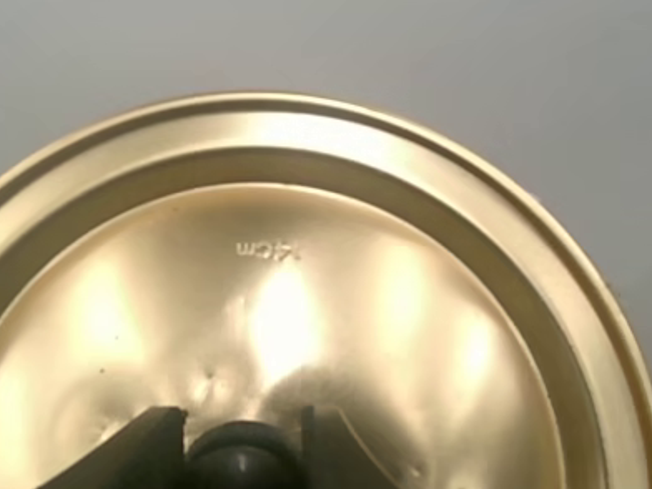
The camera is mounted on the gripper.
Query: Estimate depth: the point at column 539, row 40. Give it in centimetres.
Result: roughly 36.1 centimetres
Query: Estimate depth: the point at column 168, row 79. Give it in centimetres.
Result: roughly 33.4 centimetres
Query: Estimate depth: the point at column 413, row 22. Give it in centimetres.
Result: roughly 34.2 centimetres
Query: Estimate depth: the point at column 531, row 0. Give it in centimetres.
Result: roughly 34.9 centimetres
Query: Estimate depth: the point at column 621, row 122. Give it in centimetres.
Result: roughly 39.6 centimetres
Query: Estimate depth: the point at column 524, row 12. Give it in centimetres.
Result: roughly 35.1 centimetres
